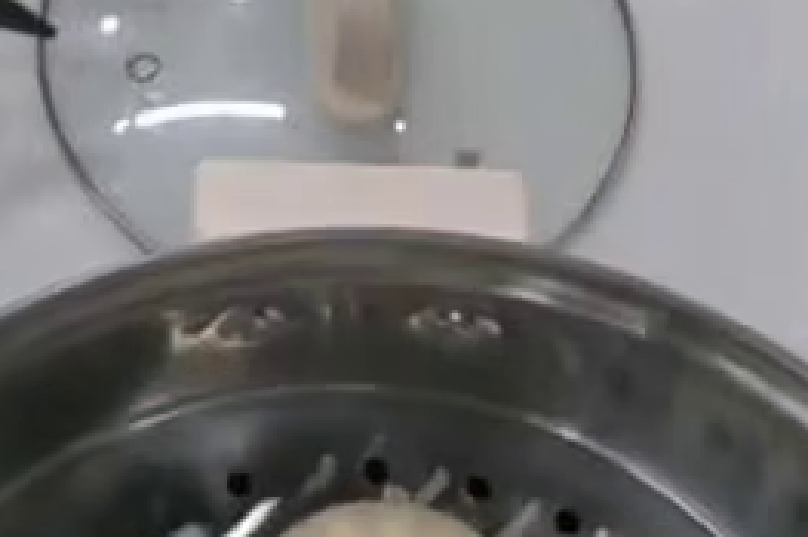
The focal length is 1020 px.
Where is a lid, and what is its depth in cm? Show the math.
Pixel: (179, 75)
Edges: (40, 44), (630, 34)
Apparent size = sqrt((630 - 40)^2 + (44 - 34)^2) = 590 px
Actual size: about 27.8 cm
Distance from the camera = focal length * actual size / apparent size = 1020 * 27.8 / 590 = 48.1 cm
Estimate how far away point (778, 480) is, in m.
0.225
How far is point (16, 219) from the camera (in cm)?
44.1
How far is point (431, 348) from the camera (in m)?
0.239
